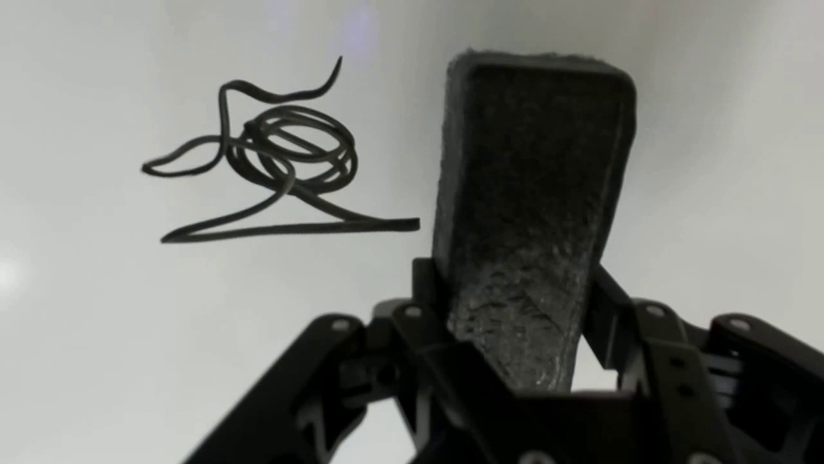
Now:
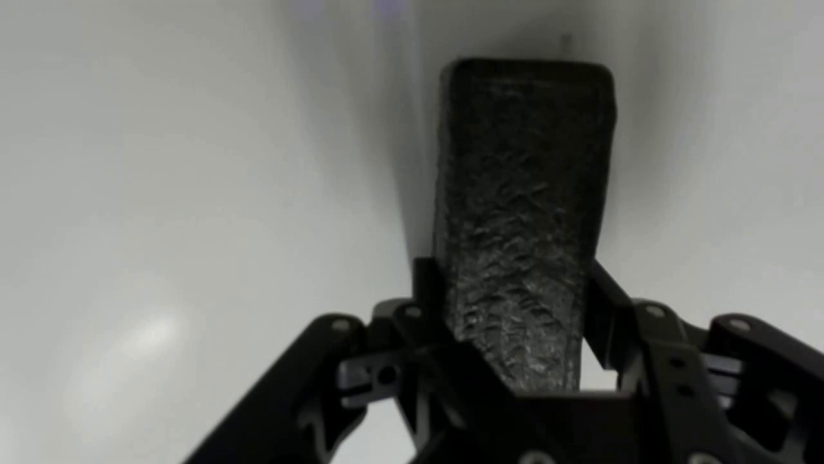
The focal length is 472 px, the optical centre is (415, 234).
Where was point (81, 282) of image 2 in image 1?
out of view
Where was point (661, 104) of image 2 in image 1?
[418, 144]
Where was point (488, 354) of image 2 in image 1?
moved
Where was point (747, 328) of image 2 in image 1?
on the gripper
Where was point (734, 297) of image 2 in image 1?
hidden
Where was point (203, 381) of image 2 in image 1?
out of view
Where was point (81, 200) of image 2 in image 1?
out of view
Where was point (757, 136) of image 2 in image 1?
hidden
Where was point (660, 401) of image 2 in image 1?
on the gripper
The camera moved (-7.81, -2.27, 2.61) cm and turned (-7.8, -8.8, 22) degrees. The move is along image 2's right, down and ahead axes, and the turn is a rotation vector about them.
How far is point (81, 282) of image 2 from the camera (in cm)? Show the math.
In image 1: out of view, so can't triangulate
Depth by eye ≈ 17.7 cm
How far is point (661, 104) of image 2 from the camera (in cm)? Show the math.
In image 1: (418, 144)
Lens distortion: small
With the camera's turn undone = (418, 144) rotated by (7.8, 8.8, -22) degrees = (443, 67)
Shift in x = 443 - 661 = -218 px
Pixels from centre = 443 - 415 = 28 px
Depth = (focal length × move right - pixels from centre × move ahead) / shift = (472 × (-7.81) - 28 × 2.61) / (-218) = (-3686.32 - 73.08) / (-218) = -3759.4 / (-218) = 17.2 cm
